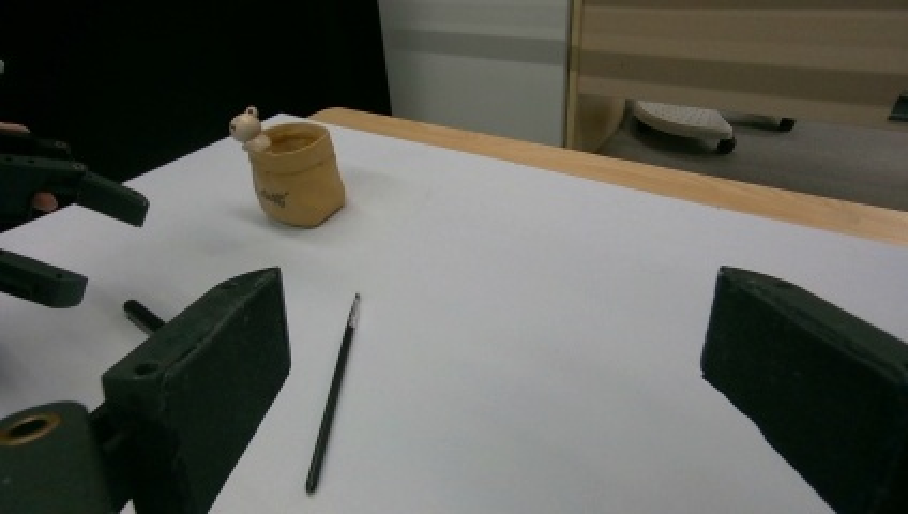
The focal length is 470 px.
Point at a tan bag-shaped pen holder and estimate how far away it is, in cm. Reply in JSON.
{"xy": [298, 183], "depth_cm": 40.9}
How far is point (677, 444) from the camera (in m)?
0.236
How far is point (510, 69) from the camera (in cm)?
153.6
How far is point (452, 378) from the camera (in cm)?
28.3
